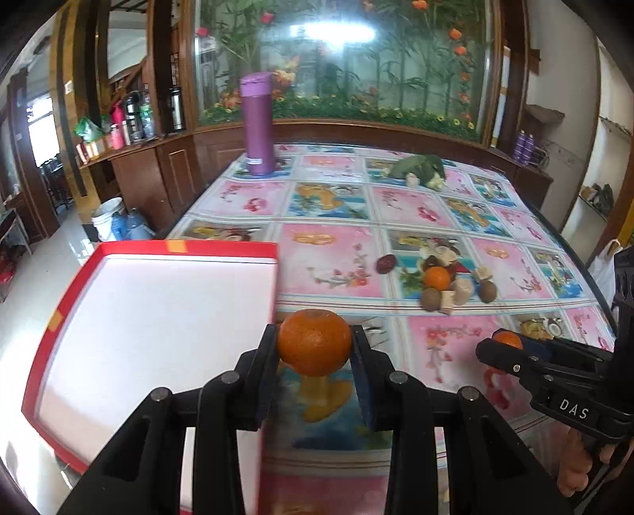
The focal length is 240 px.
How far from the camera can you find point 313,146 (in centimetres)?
58.8

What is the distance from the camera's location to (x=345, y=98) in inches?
43.69

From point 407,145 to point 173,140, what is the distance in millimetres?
1342

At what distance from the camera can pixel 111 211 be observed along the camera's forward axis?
1.24 m

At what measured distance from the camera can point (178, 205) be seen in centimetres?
135.9

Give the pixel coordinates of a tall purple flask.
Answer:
(258, 124)

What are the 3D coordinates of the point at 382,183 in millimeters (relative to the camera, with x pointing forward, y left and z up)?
(460, -137, 170)

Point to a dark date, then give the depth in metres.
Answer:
(385, 263), 0.266 metres

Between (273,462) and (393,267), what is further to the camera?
(393,267)

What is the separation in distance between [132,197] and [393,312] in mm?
1743

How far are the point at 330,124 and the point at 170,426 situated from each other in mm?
1353

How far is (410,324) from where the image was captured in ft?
0.72

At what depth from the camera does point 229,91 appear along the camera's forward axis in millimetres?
1058

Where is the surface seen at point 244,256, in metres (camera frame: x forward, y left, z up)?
(0.264, 0.078, 0.013)

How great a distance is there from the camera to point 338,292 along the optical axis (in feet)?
0.83

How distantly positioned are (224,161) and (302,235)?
1.25 meters

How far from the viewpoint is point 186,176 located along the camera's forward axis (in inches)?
50.53

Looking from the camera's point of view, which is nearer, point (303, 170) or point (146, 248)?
point (146, 248)

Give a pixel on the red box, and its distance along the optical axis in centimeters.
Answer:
(150, 312), 20.6 centimeters

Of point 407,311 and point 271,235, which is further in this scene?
point 271,235
